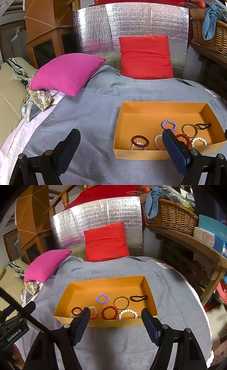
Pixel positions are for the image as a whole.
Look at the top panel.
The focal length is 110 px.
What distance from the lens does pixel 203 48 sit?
538 millimetres

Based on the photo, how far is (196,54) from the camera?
2.525ft

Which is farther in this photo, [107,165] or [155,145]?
[155,145]

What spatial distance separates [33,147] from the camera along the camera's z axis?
1.013ft

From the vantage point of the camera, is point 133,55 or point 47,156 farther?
point 133,55

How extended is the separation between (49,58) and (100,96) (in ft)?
2.164

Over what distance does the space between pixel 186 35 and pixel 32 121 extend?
4.192 feet

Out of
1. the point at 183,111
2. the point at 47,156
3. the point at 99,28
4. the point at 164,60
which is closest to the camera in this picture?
the point at 47,156

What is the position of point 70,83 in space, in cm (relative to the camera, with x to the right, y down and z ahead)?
(-18.4, -3.9, 44.2)

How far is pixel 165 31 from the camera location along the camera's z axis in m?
0.734

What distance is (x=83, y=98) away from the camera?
1.771ft

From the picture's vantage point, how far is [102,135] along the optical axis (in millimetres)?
355

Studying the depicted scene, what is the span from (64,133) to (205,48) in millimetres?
969

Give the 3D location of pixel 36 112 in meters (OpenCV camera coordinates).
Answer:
(-0.464, 0.110, 0.515)

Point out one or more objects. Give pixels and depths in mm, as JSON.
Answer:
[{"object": "red pillow", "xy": [145, 56], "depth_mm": 756}, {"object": "pink pillow", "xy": [64, 72], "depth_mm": 475}]

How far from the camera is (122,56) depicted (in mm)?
814

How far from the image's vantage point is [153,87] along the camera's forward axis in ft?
1.884

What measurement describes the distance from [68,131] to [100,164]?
0.613 ft
